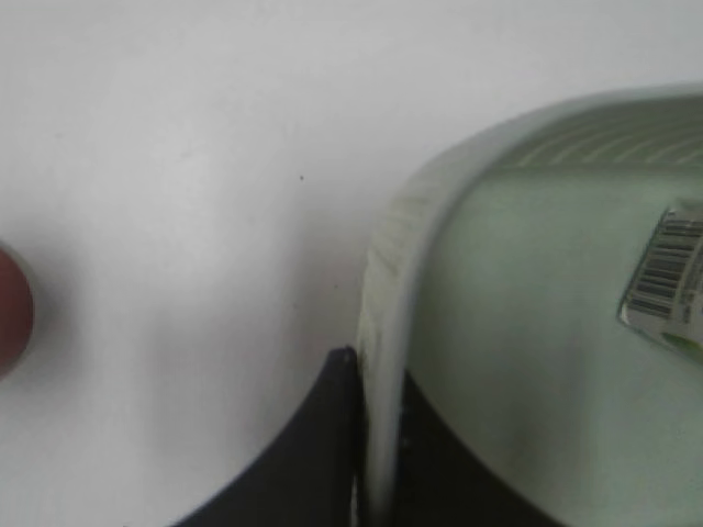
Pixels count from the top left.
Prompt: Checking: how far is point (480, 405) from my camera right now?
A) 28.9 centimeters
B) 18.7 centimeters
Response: B

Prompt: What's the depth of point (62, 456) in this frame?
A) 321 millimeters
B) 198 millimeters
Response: B

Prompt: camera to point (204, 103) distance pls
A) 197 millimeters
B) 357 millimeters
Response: A

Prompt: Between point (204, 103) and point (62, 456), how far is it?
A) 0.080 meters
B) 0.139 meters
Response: B

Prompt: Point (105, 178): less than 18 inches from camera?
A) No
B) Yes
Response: B

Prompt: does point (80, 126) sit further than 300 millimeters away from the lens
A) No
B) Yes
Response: A

